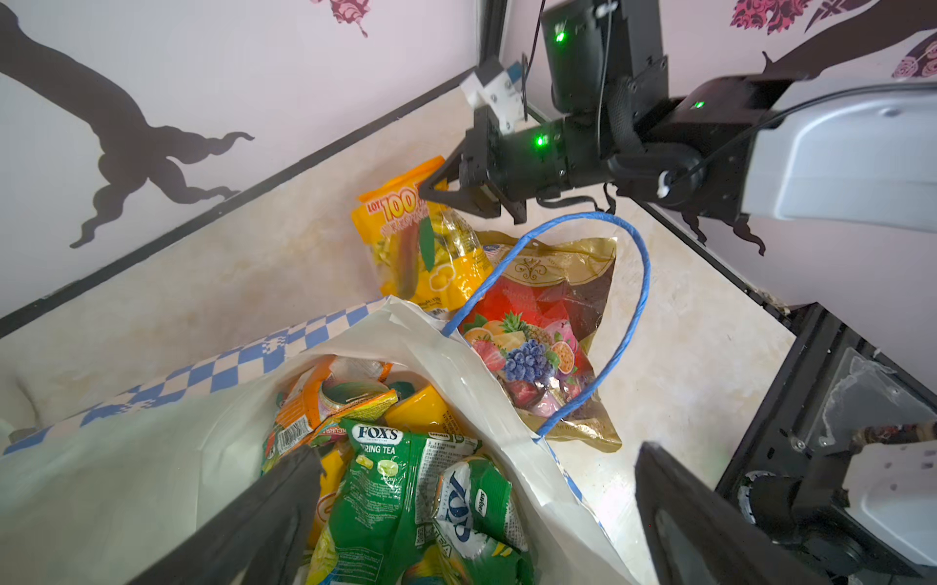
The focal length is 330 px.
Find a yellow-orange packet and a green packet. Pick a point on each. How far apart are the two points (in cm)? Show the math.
Yellow-orange packet: at (431, 254), depth ≈ 35.2 cm
Green packet: at (396, 496), depth ≈ 27.8 cm
Gap in the image plane ≈ 19.9 cm
Depth gap = 35.2 - 27.8 = 7.4 cm
Total distance = √(gap in the image plane² + depth gap²) = √(19.9² + 7.4²) = 21.2 cm
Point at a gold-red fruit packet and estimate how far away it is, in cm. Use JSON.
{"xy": [548, 324], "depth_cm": 39.2}
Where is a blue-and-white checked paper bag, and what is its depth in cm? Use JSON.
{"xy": [243, 364], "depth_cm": 17.8}
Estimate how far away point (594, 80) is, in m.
0.22
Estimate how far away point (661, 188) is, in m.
0.20
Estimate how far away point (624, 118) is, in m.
0.22
